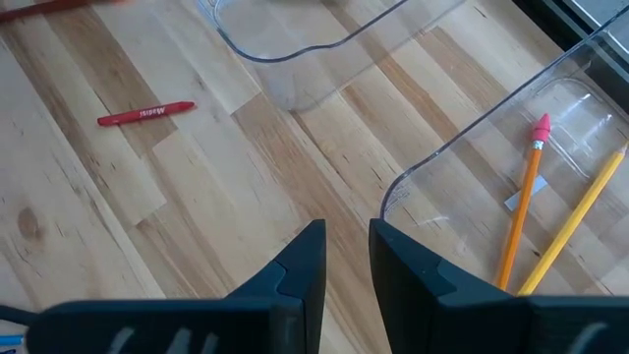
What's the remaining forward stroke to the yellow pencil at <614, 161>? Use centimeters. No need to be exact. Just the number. 16
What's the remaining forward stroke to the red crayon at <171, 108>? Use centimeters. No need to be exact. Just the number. 20
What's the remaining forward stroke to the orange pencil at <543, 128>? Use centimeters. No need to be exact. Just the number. 17
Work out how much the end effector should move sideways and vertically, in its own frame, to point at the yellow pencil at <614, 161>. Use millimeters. 237 to the right and 25 down
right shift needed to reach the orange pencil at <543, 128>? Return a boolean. true
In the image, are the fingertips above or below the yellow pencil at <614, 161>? below
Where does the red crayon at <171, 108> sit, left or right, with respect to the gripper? left
